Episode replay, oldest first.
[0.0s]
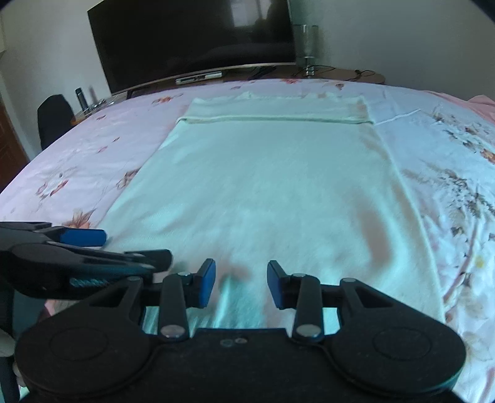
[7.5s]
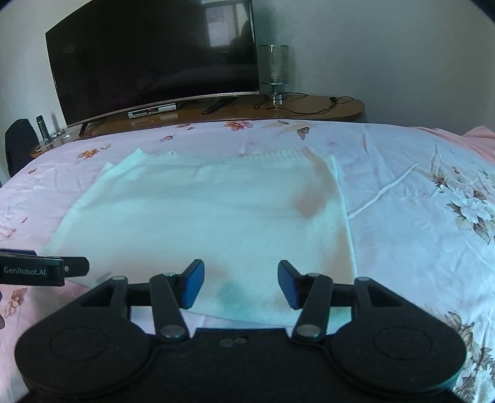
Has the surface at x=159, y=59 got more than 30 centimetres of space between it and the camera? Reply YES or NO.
YES
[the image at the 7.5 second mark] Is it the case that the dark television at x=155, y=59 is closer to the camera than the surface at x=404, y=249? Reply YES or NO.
NO
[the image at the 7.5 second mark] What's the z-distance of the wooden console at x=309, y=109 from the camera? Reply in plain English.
I'd say 86.1 centimetres.
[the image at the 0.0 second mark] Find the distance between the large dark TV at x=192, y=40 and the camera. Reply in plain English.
The large dark TV at x=192, y=40 sits about 95.0 centimetres away.
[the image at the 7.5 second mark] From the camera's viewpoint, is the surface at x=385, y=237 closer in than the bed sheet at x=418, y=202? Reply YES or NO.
YES
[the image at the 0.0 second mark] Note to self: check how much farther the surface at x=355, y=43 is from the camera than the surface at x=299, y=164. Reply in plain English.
Depth difference is 66.0 centimetres.
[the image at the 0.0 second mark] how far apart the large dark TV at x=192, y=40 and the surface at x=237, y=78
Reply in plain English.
My estimate is 33.8 centimetres.
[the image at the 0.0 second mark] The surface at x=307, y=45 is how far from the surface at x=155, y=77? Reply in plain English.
Approximately 87.8 centimetres.
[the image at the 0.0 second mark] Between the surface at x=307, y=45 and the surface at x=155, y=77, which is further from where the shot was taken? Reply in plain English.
The surface at x=155, y=77 is further.
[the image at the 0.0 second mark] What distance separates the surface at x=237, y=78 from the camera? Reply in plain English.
I'd say 103.8 centimetres.
